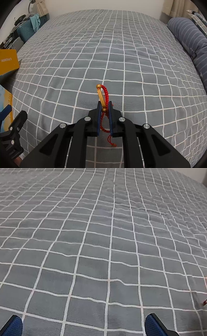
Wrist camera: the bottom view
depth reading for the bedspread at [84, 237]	0.278 m
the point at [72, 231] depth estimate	0.287 m
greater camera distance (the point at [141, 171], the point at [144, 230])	the point at [141, 171]
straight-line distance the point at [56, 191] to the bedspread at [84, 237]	0.270 m
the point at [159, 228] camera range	0.362 m
